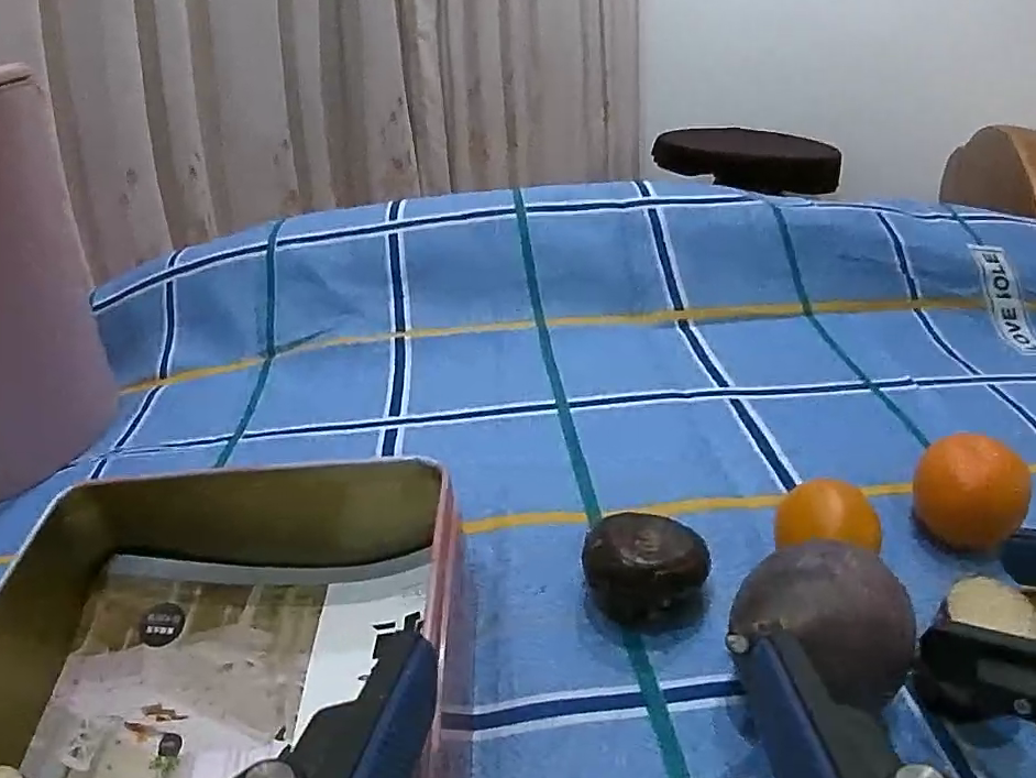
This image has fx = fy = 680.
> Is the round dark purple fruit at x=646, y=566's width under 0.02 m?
No
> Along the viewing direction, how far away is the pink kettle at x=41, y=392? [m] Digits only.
0.262
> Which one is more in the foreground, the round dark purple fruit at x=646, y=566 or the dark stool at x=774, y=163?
round dark purple fruit
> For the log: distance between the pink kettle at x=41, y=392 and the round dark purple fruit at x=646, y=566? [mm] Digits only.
314
